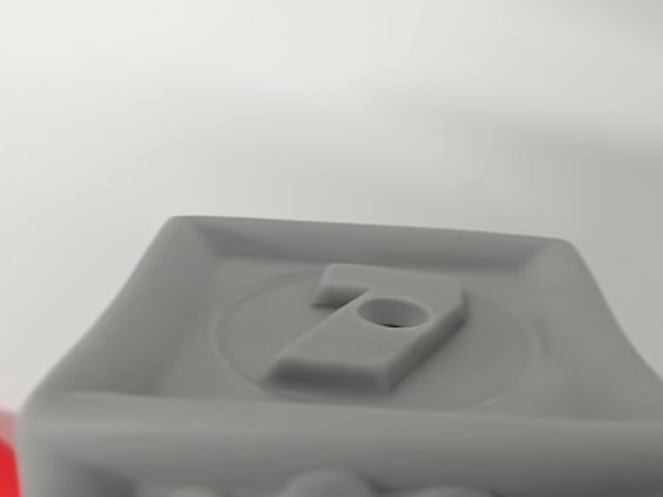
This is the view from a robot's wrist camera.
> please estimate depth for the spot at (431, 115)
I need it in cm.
21 cm
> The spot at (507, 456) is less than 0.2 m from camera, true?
Yes
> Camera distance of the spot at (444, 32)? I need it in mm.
206 mm
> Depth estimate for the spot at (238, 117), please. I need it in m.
0.21 m
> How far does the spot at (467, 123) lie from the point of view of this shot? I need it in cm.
21 cm
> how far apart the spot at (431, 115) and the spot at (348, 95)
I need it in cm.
2 cm
